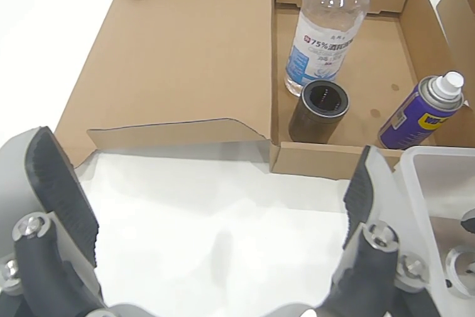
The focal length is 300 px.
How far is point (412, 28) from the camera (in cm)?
43.5
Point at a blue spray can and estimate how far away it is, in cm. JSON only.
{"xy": [420, 109], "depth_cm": 29.2}
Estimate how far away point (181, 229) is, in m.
0.32
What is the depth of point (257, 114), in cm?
31.4
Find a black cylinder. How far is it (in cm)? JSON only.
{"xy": [320, 109], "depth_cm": 30.7}
